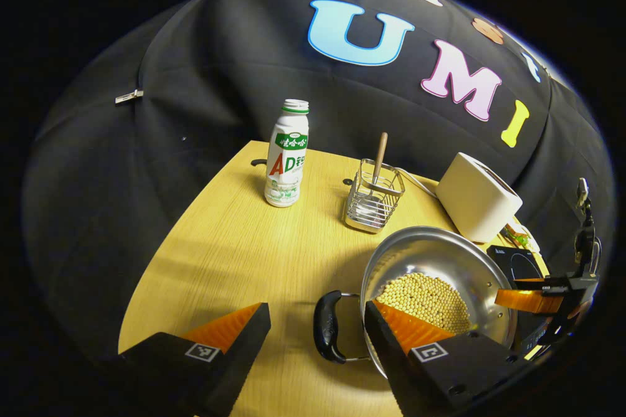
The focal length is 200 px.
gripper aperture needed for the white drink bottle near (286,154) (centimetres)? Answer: Roughly 5.4 centimetres.
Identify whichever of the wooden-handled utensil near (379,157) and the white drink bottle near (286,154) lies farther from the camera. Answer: The wooden-handled utensil is more distant.
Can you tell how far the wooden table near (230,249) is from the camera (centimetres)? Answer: About 25.1 centimetres from the camera.
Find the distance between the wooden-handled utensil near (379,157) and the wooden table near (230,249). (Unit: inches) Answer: Estimated: 12.0 inches.
